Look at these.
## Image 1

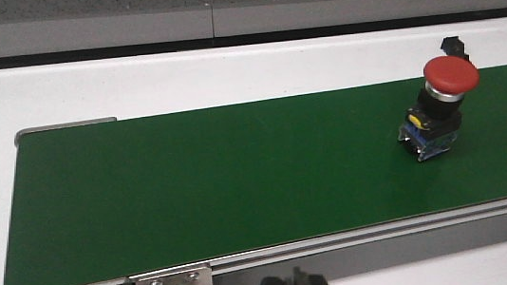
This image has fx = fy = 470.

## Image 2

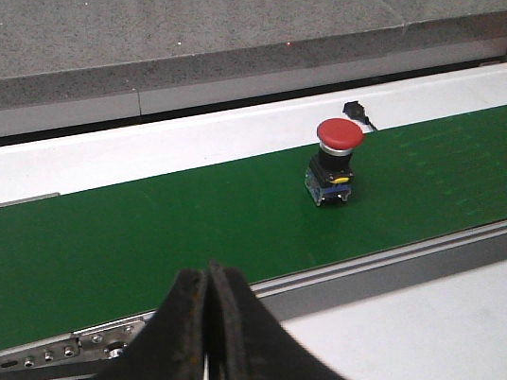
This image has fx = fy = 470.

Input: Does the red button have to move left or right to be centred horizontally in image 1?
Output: left
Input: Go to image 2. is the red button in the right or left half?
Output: right
